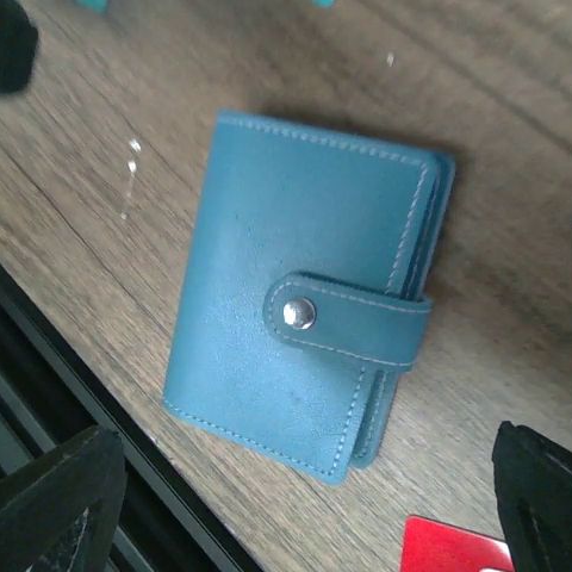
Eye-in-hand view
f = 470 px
Could you tell me the width of the card holder at (304, 309)?
(a) 0.023 meters
(b) 0.079 meters
(c) 0.043 meters
Answer: (b) 0.079 meters
How far apart are the red card at (436, 547) and the card holder at (304, 309) in real space, point to point?
(a) 0.044 meters
(b) 0.188 meters
(c) 0.091 meters
Answer: (c) 0.091 meters
